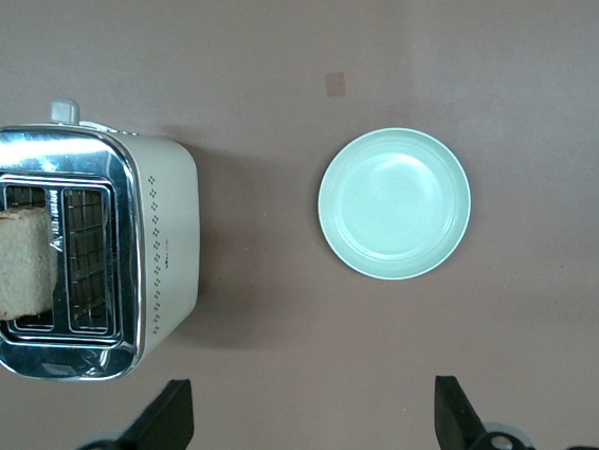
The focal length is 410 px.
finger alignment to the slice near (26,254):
280 mm left, 23 mm up
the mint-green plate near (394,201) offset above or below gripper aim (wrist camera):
69 mm up
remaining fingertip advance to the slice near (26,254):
212 mm
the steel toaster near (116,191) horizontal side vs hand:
Left
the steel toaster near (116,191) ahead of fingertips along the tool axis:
214 mm
